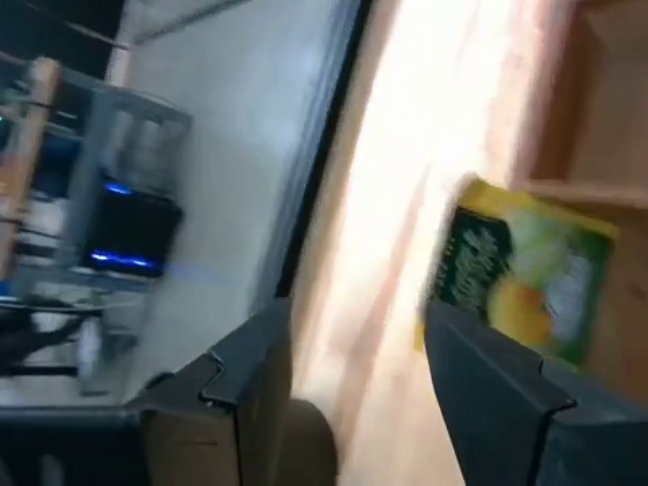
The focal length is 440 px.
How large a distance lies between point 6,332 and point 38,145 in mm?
1451

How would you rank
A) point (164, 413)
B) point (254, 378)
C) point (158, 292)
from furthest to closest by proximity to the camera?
point (158, 292) > point (254, 378) > point (164, 413)

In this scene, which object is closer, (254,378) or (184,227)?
(254,378)

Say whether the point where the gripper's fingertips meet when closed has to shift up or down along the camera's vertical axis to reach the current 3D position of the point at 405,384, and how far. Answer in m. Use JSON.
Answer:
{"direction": "down", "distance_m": 0.061}

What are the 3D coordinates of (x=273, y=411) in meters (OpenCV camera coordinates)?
(-0.009, 0.031, 0.081)

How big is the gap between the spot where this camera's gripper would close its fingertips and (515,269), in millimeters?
80

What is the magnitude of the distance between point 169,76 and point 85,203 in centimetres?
134.9

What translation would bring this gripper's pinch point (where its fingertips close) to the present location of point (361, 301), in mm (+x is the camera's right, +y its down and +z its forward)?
(13, 18, 178)

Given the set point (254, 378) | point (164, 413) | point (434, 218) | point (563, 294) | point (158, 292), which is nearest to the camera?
point (164, 413)

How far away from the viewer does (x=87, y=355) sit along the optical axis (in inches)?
120.49

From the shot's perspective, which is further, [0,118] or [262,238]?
[0,118]

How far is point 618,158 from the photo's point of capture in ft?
0.595

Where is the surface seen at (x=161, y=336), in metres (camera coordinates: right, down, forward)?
(-0.949, 0.548, 2.549)

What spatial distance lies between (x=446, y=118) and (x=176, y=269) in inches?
97.73

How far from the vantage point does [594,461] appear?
5.0 cm

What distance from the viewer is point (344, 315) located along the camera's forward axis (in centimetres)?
29.6

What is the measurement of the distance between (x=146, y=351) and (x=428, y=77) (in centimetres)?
276.7

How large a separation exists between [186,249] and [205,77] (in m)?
1.106

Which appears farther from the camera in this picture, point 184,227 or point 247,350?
point 184,227

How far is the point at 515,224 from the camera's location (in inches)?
6.33

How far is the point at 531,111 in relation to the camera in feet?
0.564

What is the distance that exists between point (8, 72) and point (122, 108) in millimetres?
1236

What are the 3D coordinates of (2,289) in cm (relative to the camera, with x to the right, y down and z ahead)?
(-210.2, 30.5, 284.5)

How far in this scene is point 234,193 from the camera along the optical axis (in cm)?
220.9

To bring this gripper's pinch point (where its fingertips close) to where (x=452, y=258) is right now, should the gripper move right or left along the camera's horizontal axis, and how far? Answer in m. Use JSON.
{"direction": "right", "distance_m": 0.035}

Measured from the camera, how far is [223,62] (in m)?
2.617

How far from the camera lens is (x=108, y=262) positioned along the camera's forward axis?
2483 millimetres
